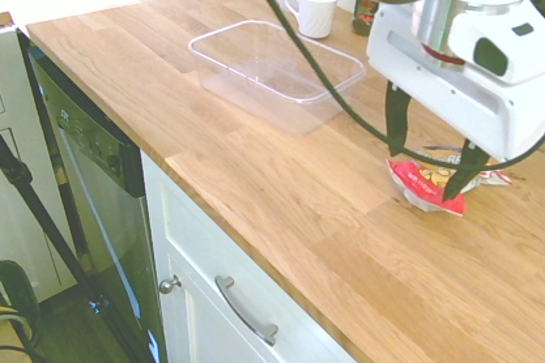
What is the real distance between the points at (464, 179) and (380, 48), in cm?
15.8
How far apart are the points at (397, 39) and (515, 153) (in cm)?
16.1
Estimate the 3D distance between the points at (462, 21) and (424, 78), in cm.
9.3
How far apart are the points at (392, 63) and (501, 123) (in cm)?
13.5
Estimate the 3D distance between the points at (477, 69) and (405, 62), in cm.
9.7
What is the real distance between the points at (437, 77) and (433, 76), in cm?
0.5
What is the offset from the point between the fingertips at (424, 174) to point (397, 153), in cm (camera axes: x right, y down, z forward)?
-2.6, -2.4, 1.9
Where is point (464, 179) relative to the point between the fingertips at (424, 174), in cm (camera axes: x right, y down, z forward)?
2.6, 0.4, -6.4
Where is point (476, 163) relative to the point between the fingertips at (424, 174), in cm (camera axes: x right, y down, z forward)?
3.3, -1.2, -7.8
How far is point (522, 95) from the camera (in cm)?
39.7
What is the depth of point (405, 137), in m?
0.578
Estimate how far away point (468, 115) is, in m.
0.458
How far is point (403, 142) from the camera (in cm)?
58.1
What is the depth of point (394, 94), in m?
0.545
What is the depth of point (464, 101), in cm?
45.6
